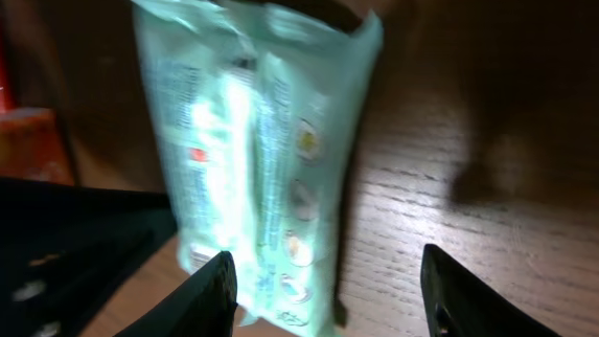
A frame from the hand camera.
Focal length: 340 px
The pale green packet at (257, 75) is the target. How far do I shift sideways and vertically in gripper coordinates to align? left 1.7 cm, up 5.2 cm
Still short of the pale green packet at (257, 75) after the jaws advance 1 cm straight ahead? yes
